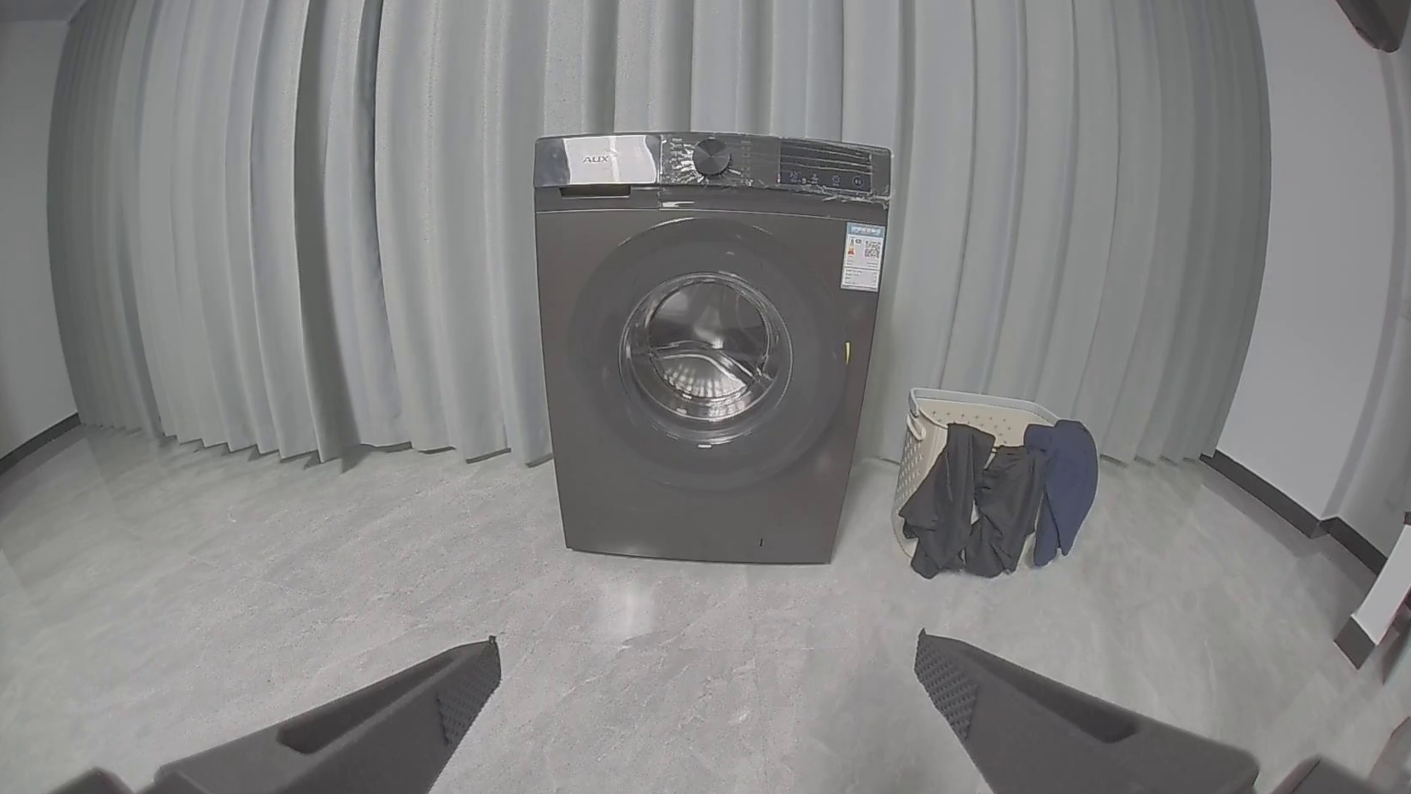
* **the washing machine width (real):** 23.1 inches
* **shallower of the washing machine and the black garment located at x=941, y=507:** The washing machine
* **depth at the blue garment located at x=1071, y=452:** 30.4 inches
